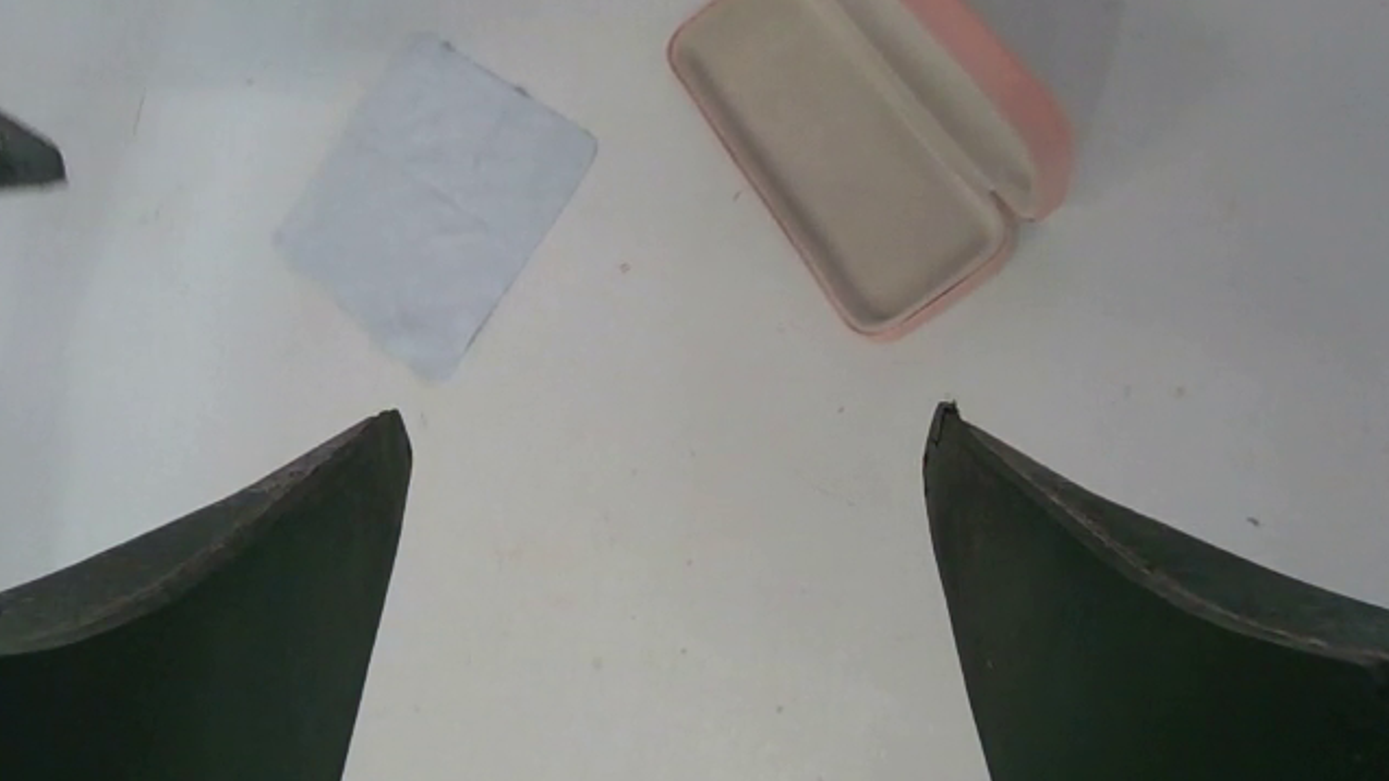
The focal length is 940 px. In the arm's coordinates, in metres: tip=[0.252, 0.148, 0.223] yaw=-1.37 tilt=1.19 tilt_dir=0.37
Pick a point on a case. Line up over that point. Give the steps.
Case: pixel (849, 158)
Going straight down, the gripper lands at: (893, 522)
Error right in the image ≈ -0.009 m
Error up in the image ≈ 0.143 m
Image right, in the arm's axes = (cos(yaw), sin(yaw)) = (cos(-1.37), sin(-1.37)) = (0.199, -0.980)
Image up, in the arm's axes = (-sin(yaw), cos(yaw)) = (0.980, 0.199)
Move = error right · image right + error up · image up = -0.009 · (0.199, -0.980) + 0.143 · (0.980, 0.199) = (0.138, 0.037) m
Target = tip + move = (0.252, 0.148) + (0.138, 0.037) = (0.390, 0.185) m
Distance to move = √(0.138² + 0.037²) = 0.143 m
Already lined up (within 0.02 m)? 0.143 ≥ 0.02, so no
